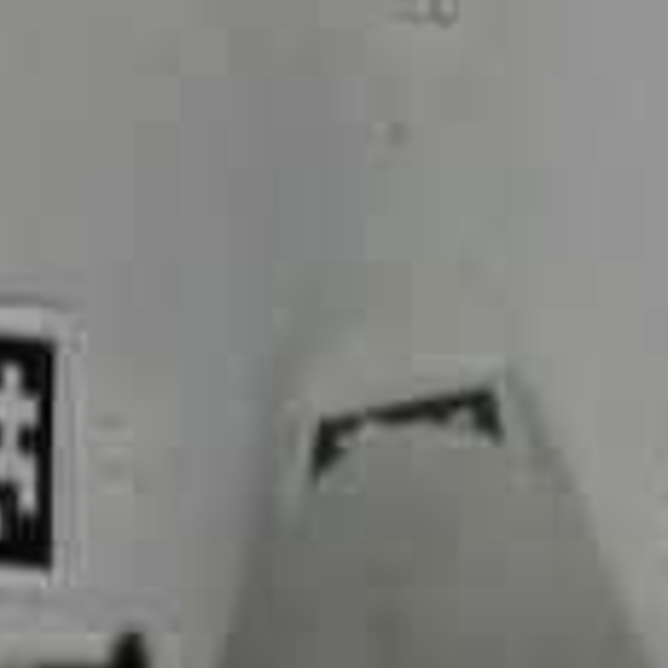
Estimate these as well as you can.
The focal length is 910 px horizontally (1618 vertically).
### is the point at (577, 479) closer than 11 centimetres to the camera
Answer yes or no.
no

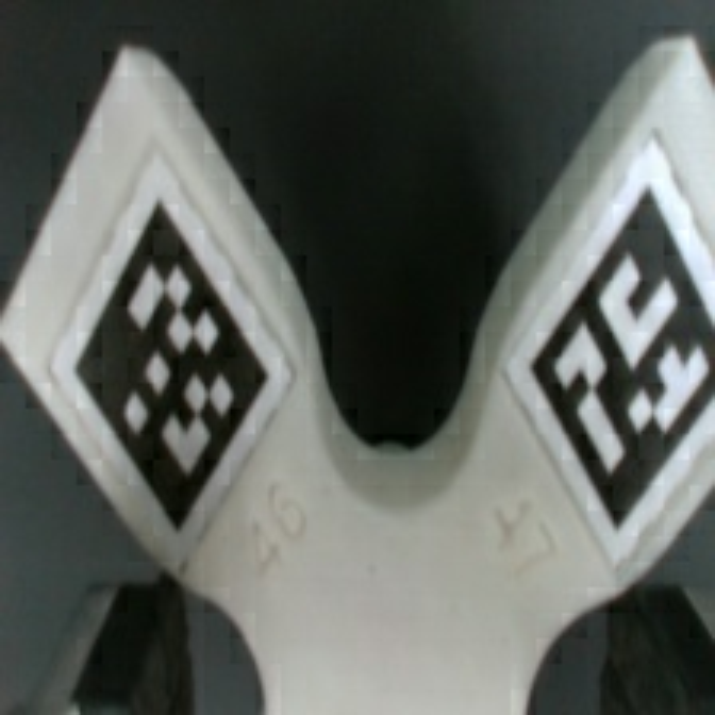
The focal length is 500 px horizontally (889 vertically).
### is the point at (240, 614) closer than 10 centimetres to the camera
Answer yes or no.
yes

